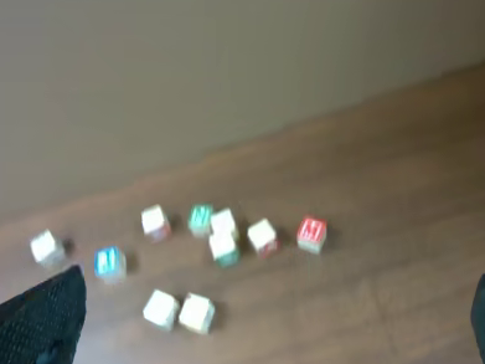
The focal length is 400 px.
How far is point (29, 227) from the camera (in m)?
0.641
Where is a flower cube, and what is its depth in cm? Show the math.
Location: (196, 318)
Edge pixels: (181, 308), (212, 318)
Apparent span = √((212 − 181)² + (318 − 308)²) = 33 px
Physical span ≈ 3.9 cm
Distance = focal length × physical span / apparent span = 400 × 3.9 / 33 = 47.3 cm
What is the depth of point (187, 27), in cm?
50.3
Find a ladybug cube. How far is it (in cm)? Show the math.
Location: (311, 234)
Edge pixels: (306, 250), (317, 218)
Apparent span = √((317 − 306)² + (250 − 218)²) = 34 px
Physical span ≈ 4.5 cm
Distance = focal length × physical span / apparent span = 400 × 4.5 / 34 = 52.9 cm
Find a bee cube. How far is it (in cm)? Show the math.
Location: (156, 229)
Edge pixels: (149, 209), (161, 239)
Apparent span = √((161 − 149)² + (239 − 209)²) = 32 px
Physical span ≈ 4.7 cm
Distance = focal length × physical span / apparent span = 400 × 4.7 / 32 = 58.8 cm
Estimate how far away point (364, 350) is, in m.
0.448
